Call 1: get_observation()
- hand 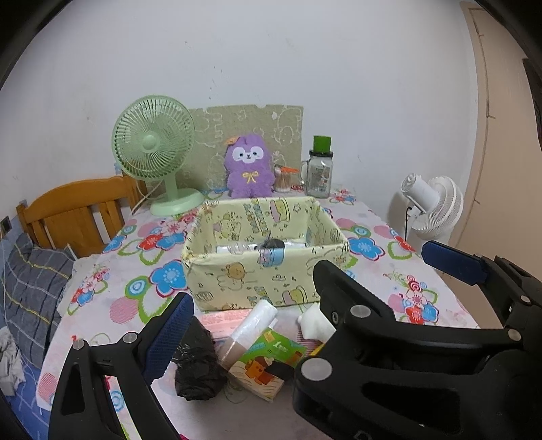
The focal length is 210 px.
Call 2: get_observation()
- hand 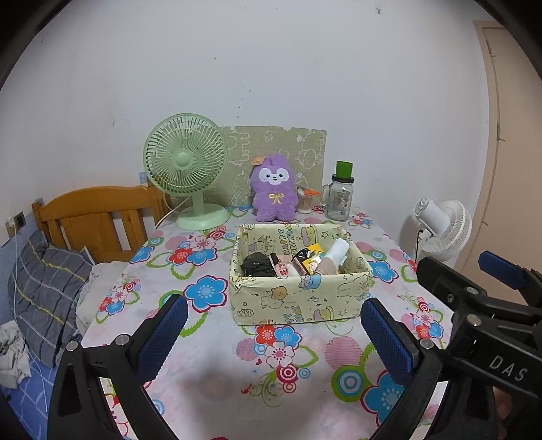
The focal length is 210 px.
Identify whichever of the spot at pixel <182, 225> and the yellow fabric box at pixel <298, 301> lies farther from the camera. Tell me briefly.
Farther: the spot at pixel <182, 225>

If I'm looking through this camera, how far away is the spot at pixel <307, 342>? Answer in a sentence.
That's 27.1cm.

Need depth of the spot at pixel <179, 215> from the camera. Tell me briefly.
Roughly 60.8cm.

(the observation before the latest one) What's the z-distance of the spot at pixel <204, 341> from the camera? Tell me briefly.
About 19.6cm.

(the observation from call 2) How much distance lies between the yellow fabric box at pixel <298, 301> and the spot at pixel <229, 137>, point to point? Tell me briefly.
Just about 57.6cm.

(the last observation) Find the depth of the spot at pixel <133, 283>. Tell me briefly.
About 35.0cm.

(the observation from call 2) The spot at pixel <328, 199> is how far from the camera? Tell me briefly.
Roughly 66.2cm from the viewpoint.

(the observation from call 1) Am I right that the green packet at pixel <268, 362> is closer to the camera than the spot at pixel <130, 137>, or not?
yes

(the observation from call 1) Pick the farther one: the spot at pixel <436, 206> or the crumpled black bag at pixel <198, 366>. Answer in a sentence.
The farther one is the spot at pixel <436, 206>.

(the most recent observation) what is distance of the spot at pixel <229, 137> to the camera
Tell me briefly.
About 62.7cm.

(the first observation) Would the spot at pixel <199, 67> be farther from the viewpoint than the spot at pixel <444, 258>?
yes

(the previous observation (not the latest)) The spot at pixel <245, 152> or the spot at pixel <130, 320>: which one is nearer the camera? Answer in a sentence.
The spot at pixel <130, 320> is in front.

